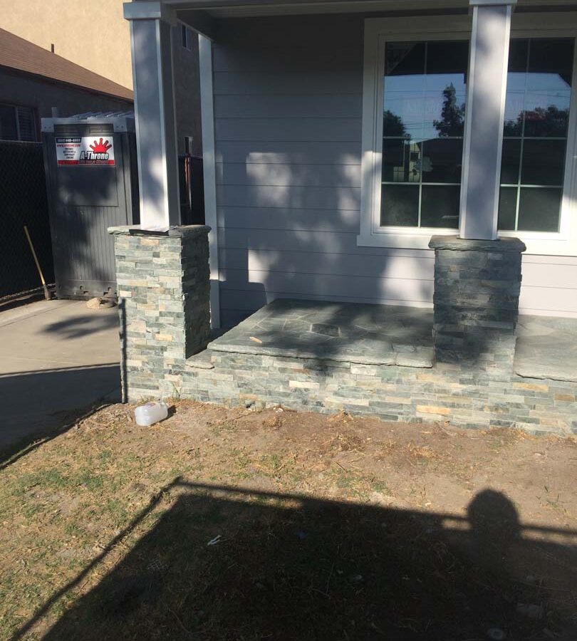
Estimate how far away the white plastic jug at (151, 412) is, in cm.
467.2
